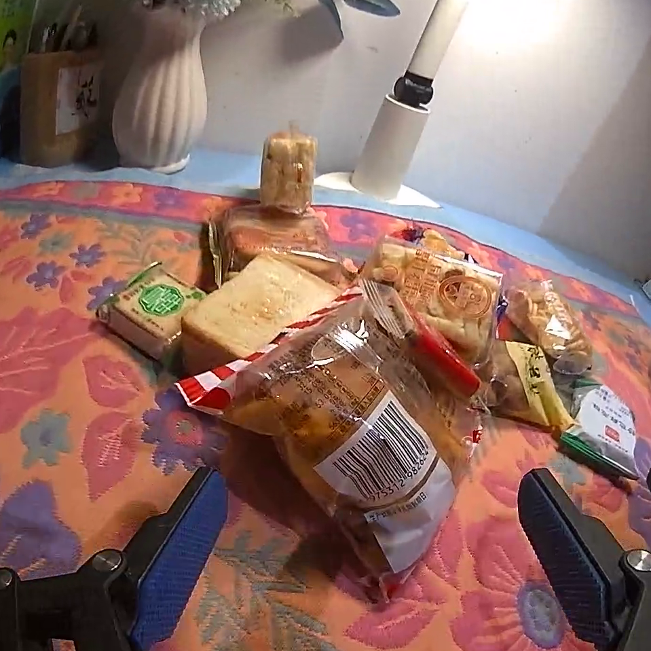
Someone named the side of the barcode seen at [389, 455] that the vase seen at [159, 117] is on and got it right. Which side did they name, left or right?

left

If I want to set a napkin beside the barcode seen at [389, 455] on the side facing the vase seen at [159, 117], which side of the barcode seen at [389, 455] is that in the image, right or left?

left

